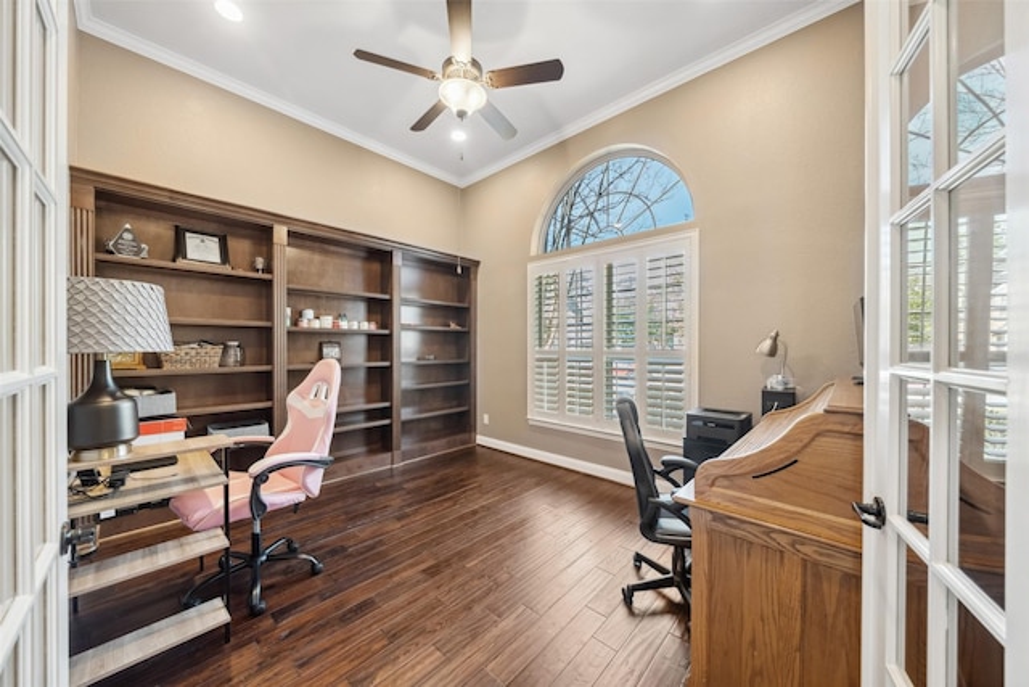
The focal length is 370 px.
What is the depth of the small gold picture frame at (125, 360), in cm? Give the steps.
Opposite edges: (110, 361), (144, 360)
True span ≈ 23.0 cm
Span in pixels = √((144 - 110)² + (361 - 360)²) = 34 px
Depth = focal length · true span / span in pixels = 370 · 23.0 / 34 = 250.3 cm
